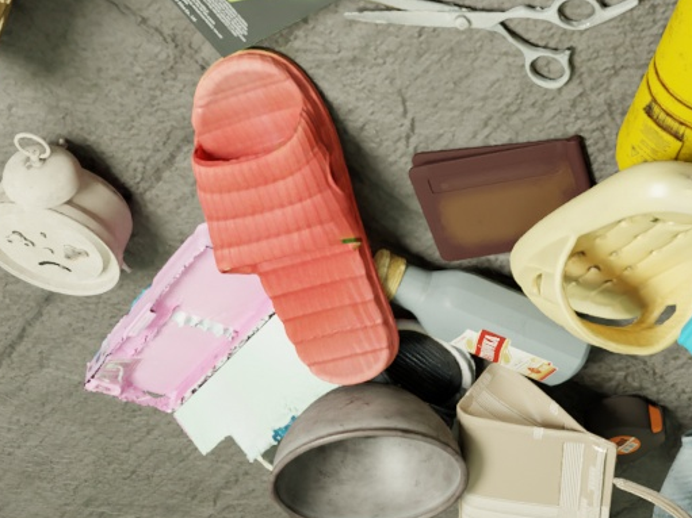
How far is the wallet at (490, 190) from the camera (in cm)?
83.0
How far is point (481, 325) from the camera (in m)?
0.86
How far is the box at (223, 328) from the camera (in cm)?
97.0
